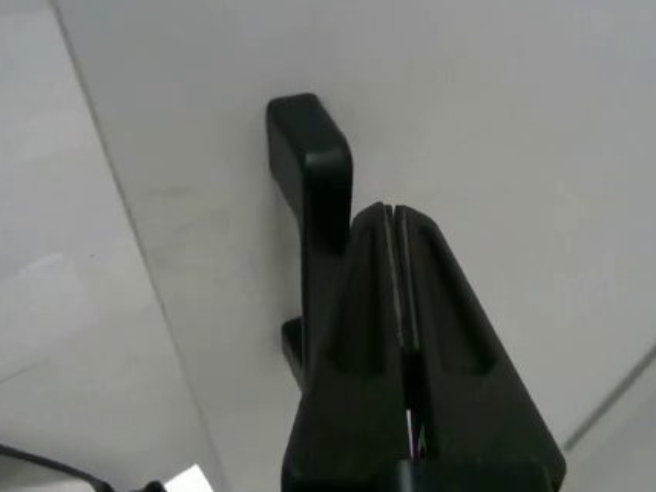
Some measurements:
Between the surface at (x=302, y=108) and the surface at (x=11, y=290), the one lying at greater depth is the surface at (x=11, y=290).
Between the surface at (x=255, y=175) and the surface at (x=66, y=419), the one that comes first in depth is the surface at (x=255, y=175).
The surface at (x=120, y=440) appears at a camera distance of 76cm.
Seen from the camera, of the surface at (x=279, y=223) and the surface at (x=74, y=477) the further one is the surface at (x=74, y=477).
